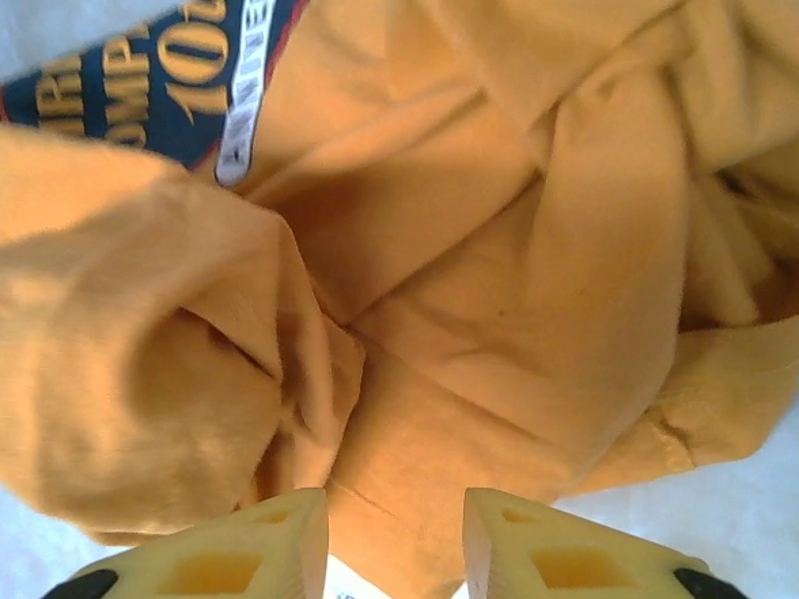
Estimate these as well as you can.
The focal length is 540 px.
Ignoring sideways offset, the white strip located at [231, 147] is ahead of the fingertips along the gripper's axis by 147 millimeters.
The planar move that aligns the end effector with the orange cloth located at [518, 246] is 43 millimeters right and 13 millimeters up.
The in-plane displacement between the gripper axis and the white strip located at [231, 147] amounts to 63 millimeters left and 40 millimeters up.
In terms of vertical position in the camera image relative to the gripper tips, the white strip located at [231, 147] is further up.
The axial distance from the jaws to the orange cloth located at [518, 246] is 106 millimeters.
